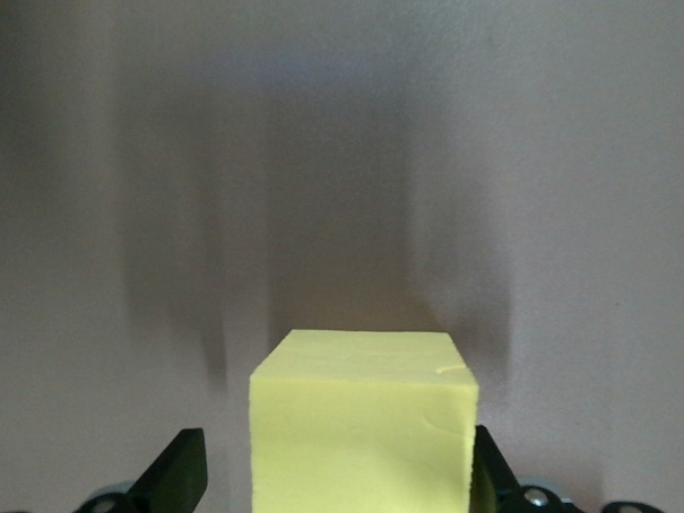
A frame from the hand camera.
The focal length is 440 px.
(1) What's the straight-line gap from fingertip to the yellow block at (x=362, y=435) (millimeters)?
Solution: 50 mm
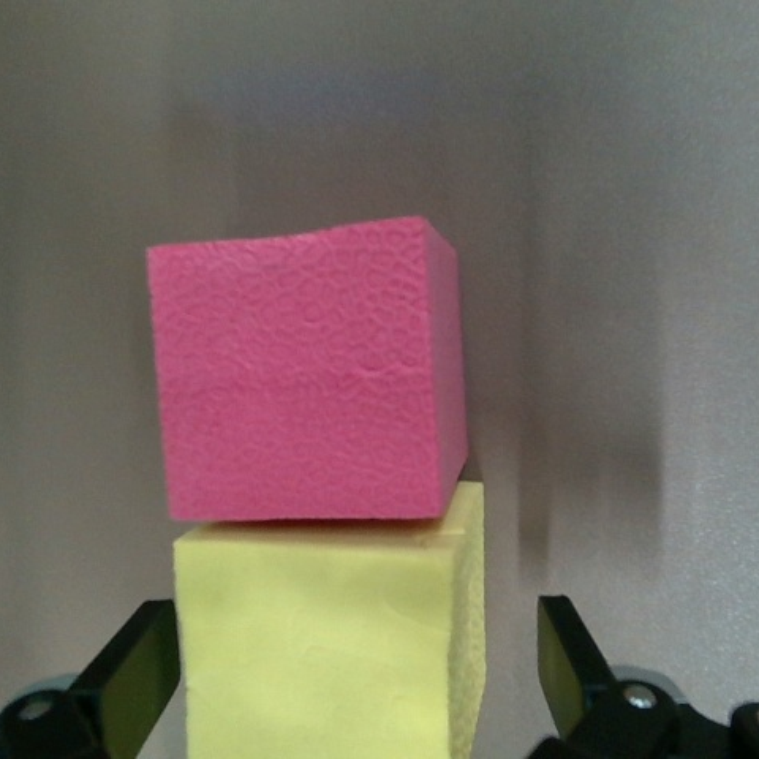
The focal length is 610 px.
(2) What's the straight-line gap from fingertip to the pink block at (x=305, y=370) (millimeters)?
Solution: 75 mm
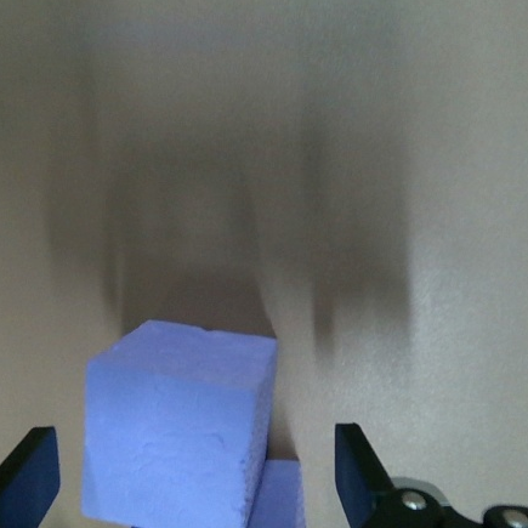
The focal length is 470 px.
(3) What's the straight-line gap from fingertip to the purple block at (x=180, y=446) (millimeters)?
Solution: 16 mm
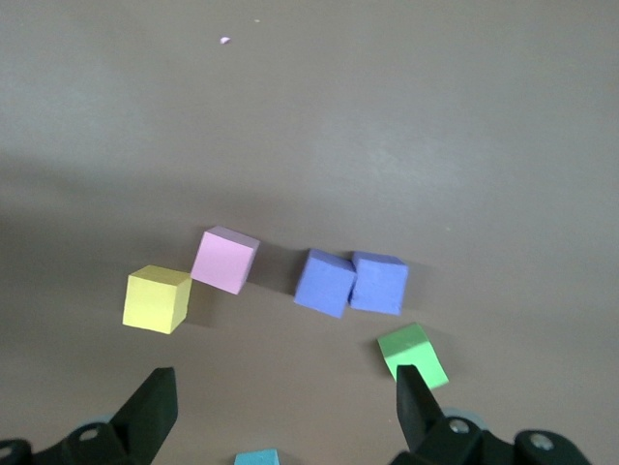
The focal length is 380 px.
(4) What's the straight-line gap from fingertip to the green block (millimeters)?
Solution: 329 mm
